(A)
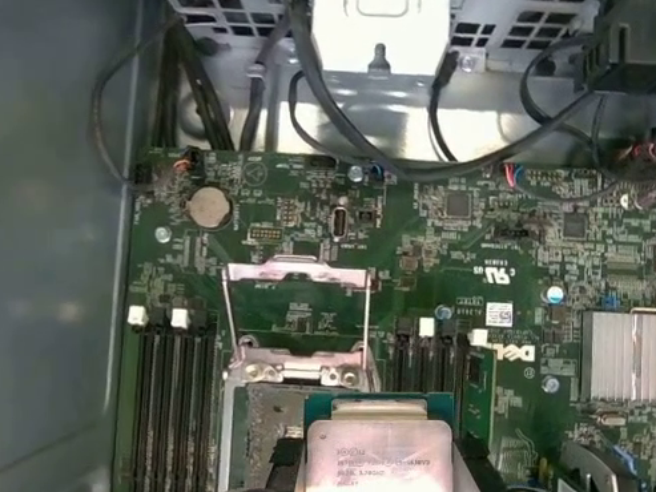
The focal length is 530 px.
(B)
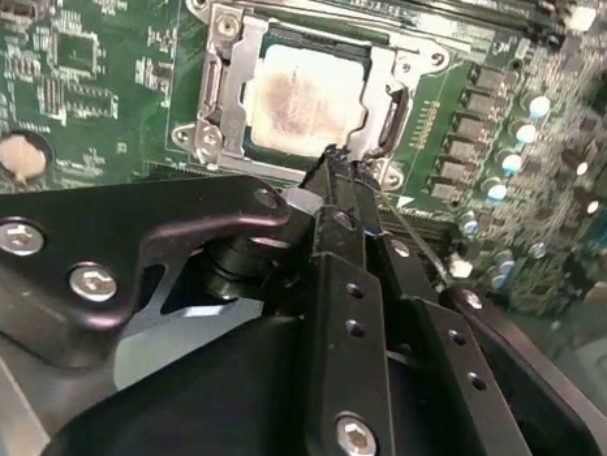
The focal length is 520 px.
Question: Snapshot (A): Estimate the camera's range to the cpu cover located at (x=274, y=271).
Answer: 221 mm.

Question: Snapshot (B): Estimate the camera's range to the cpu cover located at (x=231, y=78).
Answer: 199 mm.

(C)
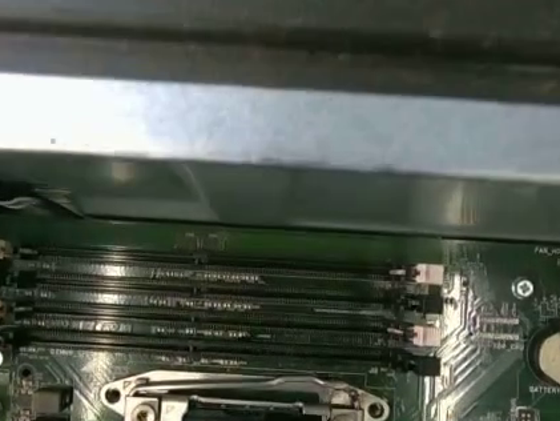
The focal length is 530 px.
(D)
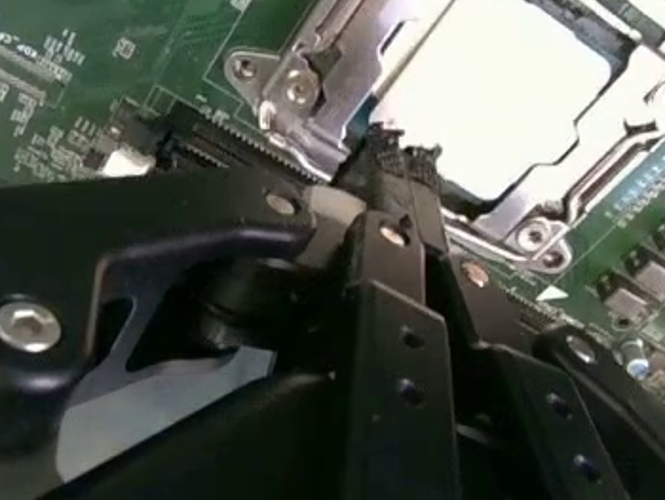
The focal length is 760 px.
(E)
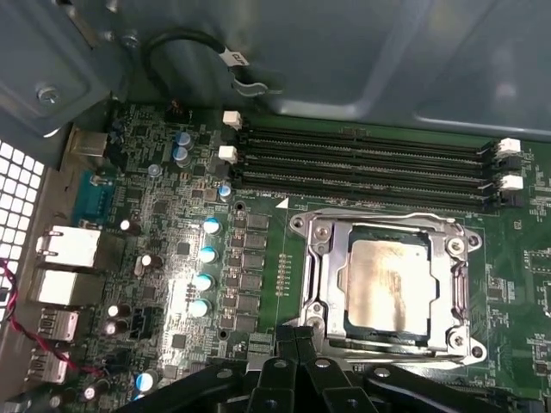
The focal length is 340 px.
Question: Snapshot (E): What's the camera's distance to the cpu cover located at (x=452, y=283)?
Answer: 170 mm.

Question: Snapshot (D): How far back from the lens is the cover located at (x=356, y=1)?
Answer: 156 mm.

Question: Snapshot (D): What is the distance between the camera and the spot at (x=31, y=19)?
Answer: 168 mm.

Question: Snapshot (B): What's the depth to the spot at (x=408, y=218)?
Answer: 241 mm.

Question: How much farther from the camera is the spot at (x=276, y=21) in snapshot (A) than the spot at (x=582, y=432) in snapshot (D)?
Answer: 172 mm.

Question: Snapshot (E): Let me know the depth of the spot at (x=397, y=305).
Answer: 166 mm.

